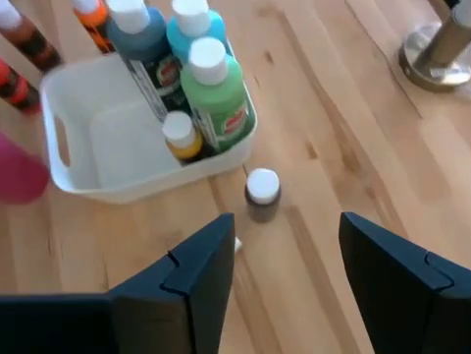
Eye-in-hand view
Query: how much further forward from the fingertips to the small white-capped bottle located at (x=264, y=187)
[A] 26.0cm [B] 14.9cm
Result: B
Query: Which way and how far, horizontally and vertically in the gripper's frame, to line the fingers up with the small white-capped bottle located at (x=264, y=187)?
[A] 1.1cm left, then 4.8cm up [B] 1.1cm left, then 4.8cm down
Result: B
